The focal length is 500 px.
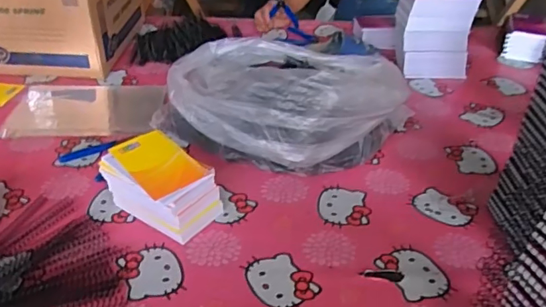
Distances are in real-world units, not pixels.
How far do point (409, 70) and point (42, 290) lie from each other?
0.825m

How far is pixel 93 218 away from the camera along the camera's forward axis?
2.279 feet

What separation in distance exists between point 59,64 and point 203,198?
55.5 centimetres

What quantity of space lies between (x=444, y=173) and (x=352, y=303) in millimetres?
327

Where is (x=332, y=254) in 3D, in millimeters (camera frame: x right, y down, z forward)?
(77, 131, 651)

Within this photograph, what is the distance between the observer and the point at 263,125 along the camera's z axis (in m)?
0.756

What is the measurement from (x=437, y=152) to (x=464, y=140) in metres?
0.075

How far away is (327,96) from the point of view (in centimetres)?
72.3

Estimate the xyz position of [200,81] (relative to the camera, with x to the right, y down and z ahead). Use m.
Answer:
(-0.129, -0.128, 0.894)

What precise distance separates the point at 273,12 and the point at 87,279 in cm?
82.9

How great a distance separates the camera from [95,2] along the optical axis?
984 mm

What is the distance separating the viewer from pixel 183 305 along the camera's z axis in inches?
22.78

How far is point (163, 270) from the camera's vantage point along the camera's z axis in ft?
2.038

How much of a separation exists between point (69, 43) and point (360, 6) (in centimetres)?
85.0

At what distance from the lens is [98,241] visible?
0.659 m

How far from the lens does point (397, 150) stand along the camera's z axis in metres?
0.864

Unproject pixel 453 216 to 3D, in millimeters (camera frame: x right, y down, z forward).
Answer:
(260, 90, 725)

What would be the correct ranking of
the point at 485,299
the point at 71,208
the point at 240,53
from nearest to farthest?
the point at 485,299 < the point at 71,208 < the point at 240,53

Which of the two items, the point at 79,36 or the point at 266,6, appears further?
the point at 266,6

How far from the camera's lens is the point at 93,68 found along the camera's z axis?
1.033 metres

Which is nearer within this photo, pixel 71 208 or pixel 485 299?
pixel 485 299

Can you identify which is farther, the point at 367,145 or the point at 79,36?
the point at 79,36

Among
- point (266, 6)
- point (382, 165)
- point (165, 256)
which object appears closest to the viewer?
point (165, 256)
